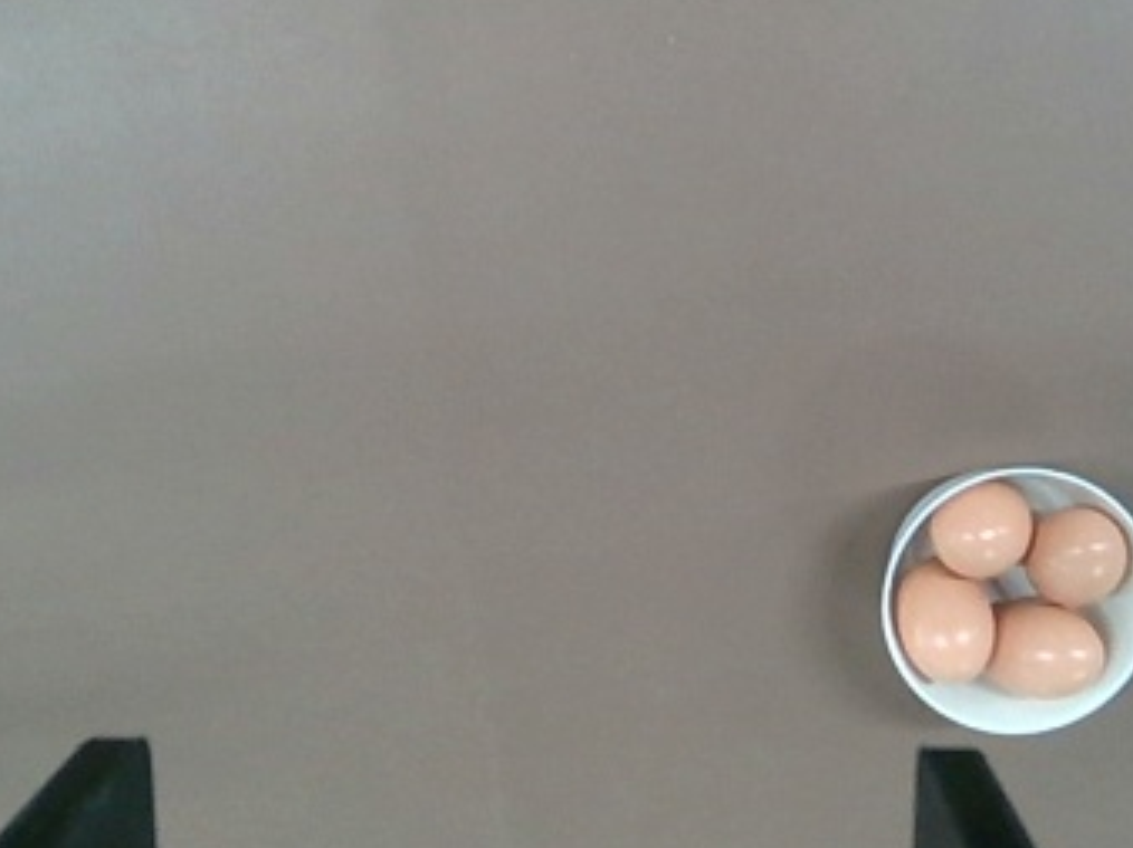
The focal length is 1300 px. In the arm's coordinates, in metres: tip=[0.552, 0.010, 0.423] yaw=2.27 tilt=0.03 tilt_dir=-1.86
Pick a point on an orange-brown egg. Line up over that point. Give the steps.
Orange-brown egg: at (1050, 651)
Spot straight below the gripper: (612, 348)
Offset right in the image ≈ 0.187 m
Offset up in the image ≈ -0.129 m
Image right, in the arm's axes = (cos(yaw), sin(yaw)) = (cos(2.27), sin(2.27)) = (-0.644, 0.765)
Image up, in the arm's axes = (-sin(yaw), cos(yaw)) = (-0.765, -0.644)
Move = offset right × image right + offset up × image up = 0.187 × (-0.644, 0.765) + (-0.129) × (-0.765, -0.644) = (-0.022, 0.226) m
Goal = tip + move = (0.552, 0.010) + (-0.022, 0.226) = (0.530, 0.236) m
Length of the move = √((-0.022)² + 0.226²) = 0.227 m
Already lined up (within 0.02 m)? 0.227 ≥ 0.02, so no
